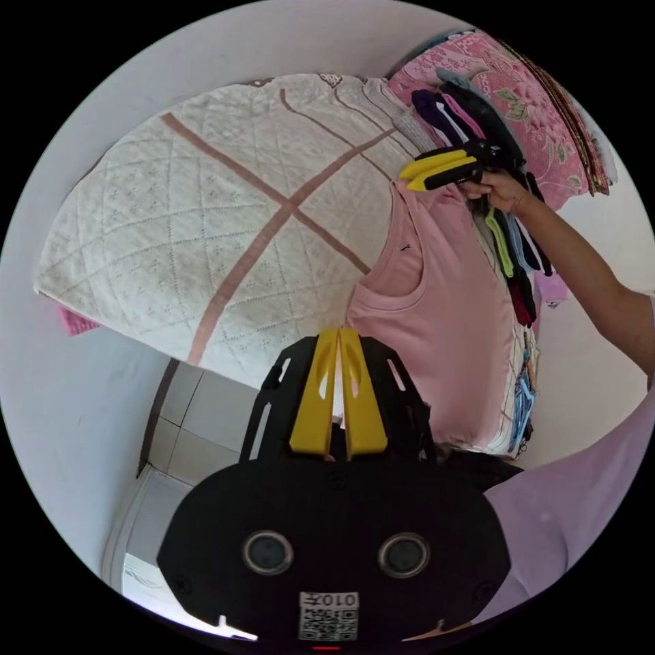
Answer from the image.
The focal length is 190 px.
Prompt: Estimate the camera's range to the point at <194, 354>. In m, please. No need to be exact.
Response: ~0.16 m

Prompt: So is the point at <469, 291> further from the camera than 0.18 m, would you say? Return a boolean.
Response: true

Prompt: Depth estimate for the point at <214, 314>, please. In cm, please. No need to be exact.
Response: ~15 cm

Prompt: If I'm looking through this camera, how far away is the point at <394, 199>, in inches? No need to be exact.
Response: ~11 in

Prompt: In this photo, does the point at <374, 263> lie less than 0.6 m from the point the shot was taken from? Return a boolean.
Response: true

